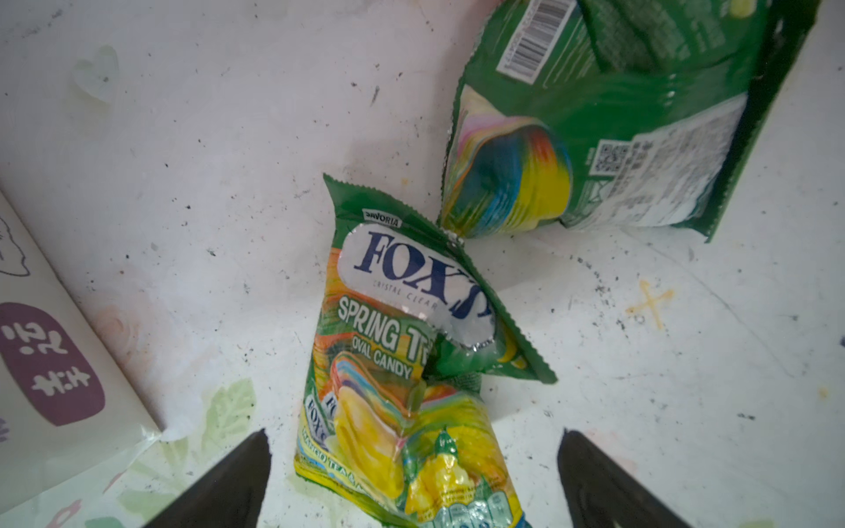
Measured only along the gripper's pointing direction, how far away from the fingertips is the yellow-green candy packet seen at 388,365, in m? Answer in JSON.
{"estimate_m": 0.033}

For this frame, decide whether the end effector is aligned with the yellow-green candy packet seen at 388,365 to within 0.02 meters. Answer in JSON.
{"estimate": true}

